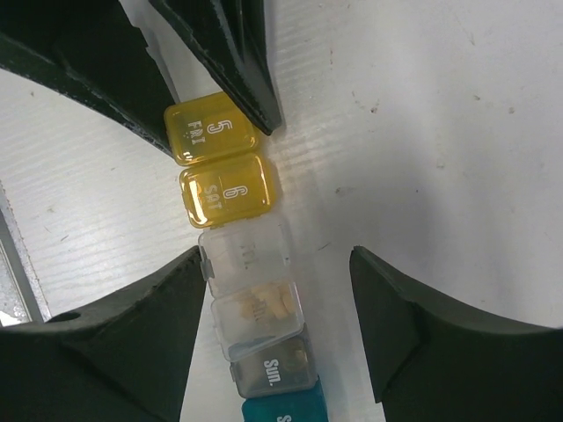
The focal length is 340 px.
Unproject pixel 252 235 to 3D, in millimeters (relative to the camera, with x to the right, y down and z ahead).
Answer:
(-14, 10, 161)

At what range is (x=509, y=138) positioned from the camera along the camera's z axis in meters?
0.160

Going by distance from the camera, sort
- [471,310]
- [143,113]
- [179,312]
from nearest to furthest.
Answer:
[471,310] < [179,312] < [143,113]

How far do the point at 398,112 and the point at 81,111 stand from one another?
0.559ft

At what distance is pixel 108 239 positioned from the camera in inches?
7.61

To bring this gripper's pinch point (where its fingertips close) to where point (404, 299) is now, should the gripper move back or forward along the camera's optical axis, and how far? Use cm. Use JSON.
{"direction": "back", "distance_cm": 6.1}

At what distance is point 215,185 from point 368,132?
78mm

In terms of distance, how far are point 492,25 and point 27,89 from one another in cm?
24.5

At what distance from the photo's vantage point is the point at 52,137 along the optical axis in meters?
0.193

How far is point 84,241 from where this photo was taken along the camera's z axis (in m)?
0.196

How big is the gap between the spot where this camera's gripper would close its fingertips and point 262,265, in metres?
0.016

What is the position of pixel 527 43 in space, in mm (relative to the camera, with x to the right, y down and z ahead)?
(112, -78, 155)

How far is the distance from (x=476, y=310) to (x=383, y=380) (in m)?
0.039

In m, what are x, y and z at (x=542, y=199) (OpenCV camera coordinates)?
(0.122, -0.007, 0.160)

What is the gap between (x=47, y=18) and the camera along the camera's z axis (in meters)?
0.115

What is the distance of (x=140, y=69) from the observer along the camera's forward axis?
15.5 centimetres

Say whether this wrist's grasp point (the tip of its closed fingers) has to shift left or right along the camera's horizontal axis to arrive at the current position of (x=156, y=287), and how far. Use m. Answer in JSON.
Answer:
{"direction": "left", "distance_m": 0.034}

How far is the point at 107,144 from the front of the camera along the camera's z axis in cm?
18.8

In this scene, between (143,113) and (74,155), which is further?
(74,155)

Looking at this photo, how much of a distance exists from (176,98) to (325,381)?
0.558ft

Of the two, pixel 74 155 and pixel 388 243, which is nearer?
pixel 388 243

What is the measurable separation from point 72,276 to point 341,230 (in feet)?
0.517

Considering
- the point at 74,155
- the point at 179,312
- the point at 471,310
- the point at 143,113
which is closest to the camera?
the point at 471,310

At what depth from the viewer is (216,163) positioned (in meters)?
0.156

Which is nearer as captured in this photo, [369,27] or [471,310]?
[471,310]

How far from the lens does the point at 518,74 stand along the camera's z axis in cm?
15.7

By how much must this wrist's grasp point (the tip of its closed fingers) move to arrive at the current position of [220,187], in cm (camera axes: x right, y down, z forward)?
(-2.7, -2.9, 0.6)
